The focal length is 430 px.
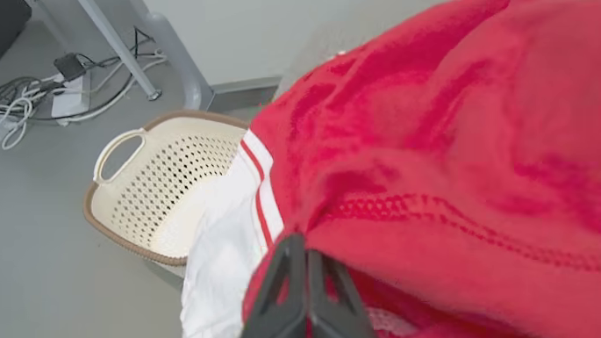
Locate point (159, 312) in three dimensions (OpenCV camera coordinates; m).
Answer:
(-0.225, 0.229, 0.678)

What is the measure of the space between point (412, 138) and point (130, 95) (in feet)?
3.67

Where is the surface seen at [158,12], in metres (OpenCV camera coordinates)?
(-0.243, -0.267, 0.782)

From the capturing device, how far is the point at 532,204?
13.4cm

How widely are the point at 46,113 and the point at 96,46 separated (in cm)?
35.4

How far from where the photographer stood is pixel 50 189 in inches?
40.06

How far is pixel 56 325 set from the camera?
737 millimetres

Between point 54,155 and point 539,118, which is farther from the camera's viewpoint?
point 54,155

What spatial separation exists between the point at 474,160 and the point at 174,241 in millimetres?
647

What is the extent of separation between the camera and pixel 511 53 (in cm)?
17.1

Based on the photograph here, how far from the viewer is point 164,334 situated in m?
0.64

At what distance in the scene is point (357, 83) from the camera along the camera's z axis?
225 millimetres

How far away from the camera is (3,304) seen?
0.82m

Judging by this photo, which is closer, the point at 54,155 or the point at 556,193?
the point at 556,193

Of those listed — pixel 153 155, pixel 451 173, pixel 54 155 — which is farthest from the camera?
pixel 54 155

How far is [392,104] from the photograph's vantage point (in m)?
0.21

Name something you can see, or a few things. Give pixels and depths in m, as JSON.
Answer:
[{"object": "red garment", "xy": [590, 145], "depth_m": 0.131}]

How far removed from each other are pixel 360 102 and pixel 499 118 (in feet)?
0.26
